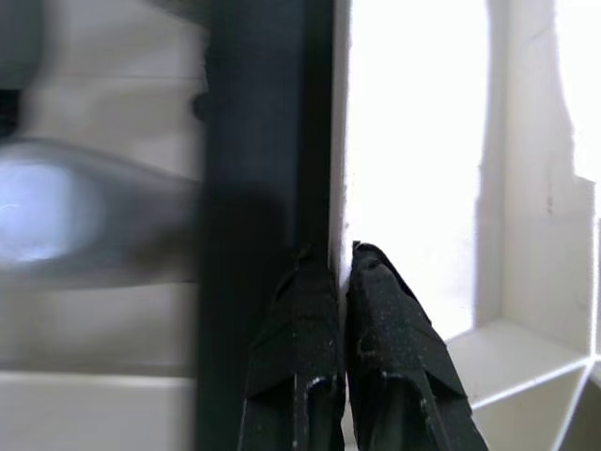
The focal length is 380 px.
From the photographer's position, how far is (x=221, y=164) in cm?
15.6

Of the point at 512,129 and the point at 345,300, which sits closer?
the point at 345,300

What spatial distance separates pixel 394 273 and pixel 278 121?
0.314 ft

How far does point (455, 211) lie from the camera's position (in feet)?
0.537

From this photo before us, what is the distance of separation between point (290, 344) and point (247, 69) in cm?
12.5

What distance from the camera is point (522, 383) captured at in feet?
0.457

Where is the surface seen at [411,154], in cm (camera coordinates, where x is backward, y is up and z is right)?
(-15.7, 2.9, 4.7)

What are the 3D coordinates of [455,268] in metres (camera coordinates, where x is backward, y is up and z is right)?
(-0.164, -0.019, 0.068)

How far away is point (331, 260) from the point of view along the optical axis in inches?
3.45

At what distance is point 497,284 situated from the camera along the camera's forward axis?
0.177 meters

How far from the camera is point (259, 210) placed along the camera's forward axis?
6.07 inches

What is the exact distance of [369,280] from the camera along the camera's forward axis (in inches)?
2.99

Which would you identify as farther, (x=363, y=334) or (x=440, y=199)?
(x=440, y=199)

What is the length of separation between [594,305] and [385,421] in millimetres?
128

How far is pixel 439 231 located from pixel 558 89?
78 mm

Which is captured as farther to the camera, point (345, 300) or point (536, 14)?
point (536, 14)

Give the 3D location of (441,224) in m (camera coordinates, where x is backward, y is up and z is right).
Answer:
(-0.161, 0.000, 0.061)

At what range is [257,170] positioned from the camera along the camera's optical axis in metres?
0.154

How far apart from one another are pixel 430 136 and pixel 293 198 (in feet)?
0.212

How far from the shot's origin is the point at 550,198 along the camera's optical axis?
6.29 inches

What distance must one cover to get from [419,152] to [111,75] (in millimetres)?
868
